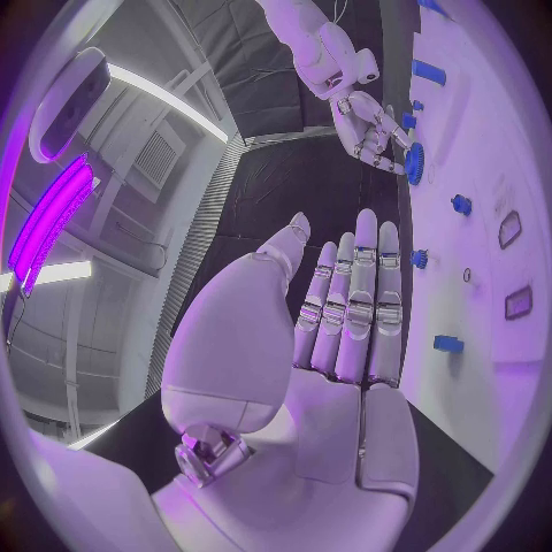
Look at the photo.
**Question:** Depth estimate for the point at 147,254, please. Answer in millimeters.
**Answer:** Estimated at 1438 millimeters.

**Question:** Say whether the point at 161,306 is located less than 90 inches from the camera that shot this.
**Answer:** yes

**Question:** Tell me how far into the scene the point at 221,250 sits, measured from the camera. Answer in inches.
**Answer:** Roughly 42.9 inches.

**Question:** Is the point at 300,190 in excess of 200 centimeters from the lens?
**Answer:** no

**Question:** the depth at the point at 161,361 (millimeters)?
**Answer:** 1113 millimeters or so.

